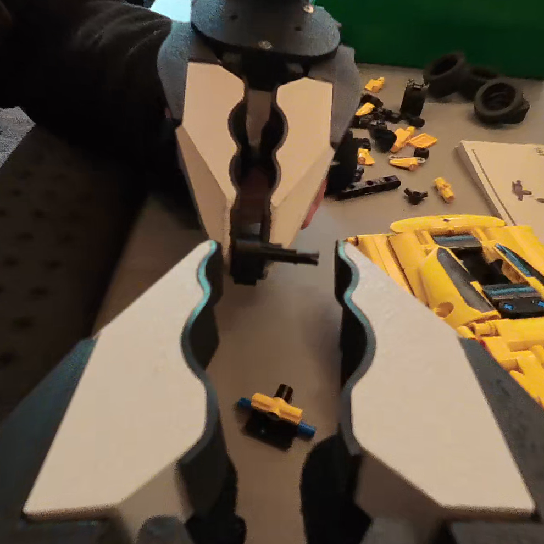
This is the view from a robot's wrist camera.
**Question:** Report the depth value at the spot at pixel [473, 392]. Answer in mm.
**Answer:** 78 mm

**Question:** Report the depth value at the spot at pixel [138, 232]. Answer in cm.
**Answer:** 31 cm

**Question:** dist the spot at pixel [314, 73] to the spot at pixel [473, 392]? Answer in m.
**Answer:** 0.17 m

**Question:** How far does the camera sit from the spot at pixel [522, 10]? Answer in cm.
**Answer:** 47 cm

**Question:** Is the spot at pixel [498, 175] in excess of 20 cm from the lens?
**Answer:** Yep

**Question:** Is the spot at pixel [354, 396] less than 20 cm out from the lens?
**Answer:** Yep

